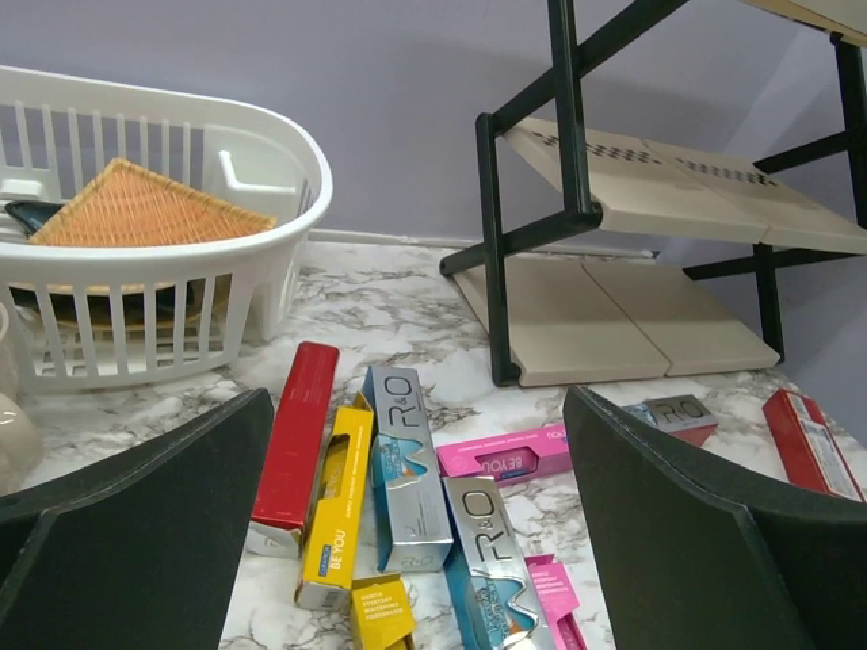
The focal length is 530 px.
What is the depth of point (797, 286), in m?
0.853
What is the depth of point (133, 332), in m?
0.430
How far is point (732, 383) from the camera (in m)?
0.752
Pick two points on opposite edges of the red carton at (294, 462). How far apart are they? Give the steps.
Actual span ≈ 18.9 cm
Opposite edges: (271, 556), (323, 346)
Span in pixels = √((323 − 271)² + (556 − 346)²) = 216 px
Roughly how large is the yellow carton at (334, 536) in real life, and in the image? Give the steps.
Actual span ≈ 15.9 cm
Opposite edges: (319, 608), (361, 411)
Span in pixels = √((361 − 319)² + (608 − 411)²) = 201 px
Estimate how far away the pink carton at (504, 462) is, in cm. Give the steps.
Actual span ≈ 4.7 cm
Opposite edges: (500, 436), (509, 484)
Span in pixels = √((509 − 500)² + (484 − 436)²) = 49 px
Depth = focal length × actual span ÷ span in pixels = 530 × 4.7 ÷ 49 = 50.8 cm
